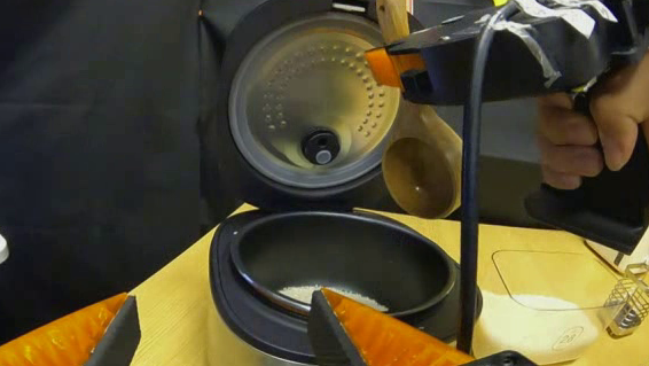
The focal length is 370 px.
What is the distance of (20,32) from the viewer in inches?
19.87

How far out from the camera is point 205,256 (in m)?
0.515

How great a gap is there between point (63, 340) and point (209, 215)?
900mm

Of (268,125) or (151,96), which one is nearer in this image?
(268,125)

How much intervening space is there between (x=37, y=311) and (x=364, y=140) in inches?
36.90

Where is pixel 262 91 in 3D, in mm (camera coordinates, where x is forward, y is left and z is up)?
(325, 56, 96)

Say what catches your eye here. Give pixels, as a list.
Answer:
- wooden spoon (419, 173)
- wire chopstick holder (632, 297)

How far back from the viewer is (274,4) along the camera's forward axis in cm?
26.7

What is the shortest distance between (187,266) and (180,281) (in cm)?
4.4

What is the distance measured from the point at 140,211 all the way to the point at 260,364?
78.6cm

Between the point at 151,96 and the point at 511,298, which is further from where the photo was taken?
the point at 151,96

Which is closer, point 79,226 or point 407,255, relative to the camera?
point 407,255

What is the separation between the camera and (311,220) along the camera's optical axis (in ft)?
1.212

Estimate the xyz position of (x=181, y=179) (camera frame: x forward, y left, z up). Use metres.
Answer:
(0.920, 0.377, 0.006)

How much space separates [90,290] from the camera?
2.647 feet

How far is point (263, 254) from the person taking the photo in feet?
1.097

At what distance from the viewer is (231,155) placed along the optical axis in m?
0.344

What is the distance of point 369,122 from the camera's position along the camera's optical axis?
1.244 ft
